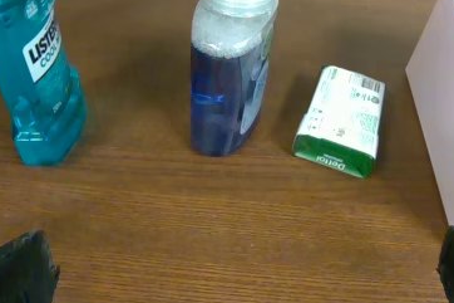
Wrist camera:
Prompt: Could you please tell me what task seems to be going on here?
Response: Apparently picking up toiletries from a table

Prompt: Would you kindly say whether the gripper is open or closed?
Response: Open

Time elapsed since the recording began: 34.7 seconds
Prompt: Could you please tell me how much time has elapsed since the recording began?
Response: 34.7 seconds

Prompt: Test: the green-and-white carton located at (343, 121) width greater than 30 mm? Answer yes or no.
Response: Yes

Prompt: Could you figure out which of the green-and-white carton located at (343, 121) and the thing located at (231, 43) is farther away?
Response: The green-and-white carton

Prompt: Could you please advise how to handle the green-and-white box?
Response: Grip its sides gently to avoid crushing it

